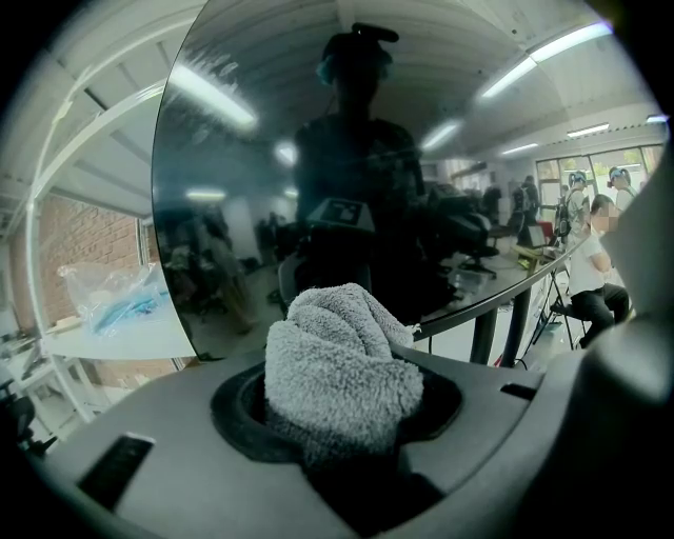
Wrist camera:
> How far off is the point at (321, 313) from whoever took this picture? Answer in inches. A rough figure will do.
4 in.
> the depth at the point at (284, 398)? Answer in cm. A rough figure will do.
5 cm.
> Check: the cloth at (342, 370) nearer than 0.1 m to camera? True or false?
True.
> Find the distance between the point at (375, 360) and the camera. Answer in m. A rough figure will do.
0.07 m.
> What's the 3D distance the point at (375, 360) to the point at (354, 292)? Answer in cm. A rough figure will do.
5 cm.
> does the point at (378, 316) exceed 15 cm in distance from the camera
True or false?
False.
